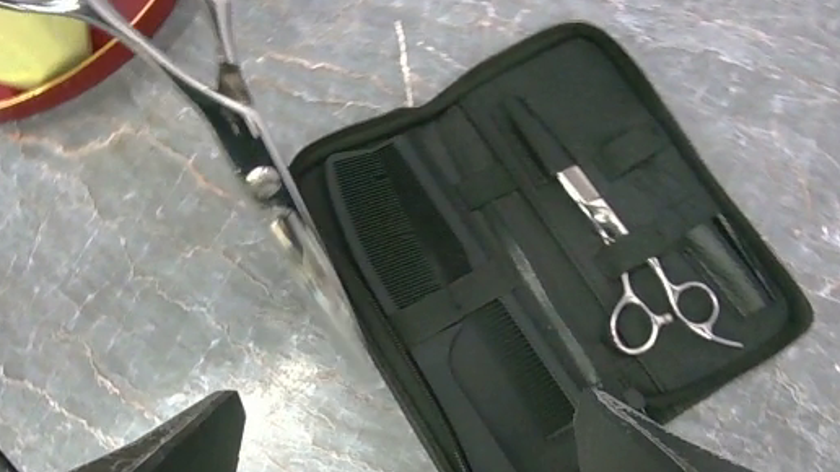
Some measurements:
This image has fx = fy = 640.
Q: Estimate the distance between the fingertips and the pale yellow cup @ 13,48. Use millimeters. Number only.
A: 320
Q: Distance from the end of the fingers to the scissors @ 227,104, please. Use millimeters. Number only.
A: 78
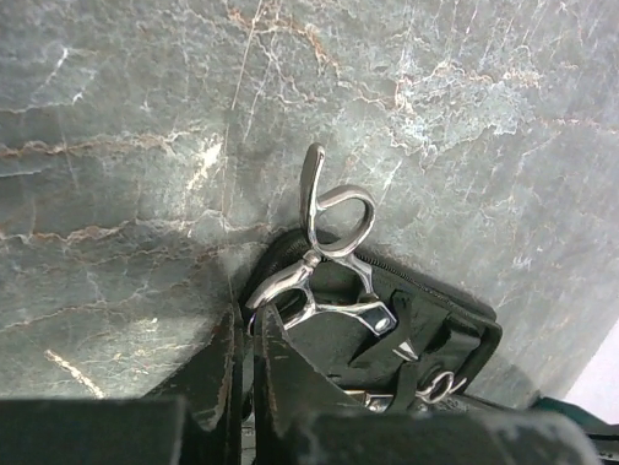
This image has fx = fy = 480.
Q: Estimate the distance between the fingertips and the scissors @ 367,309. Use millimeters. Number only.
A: 60
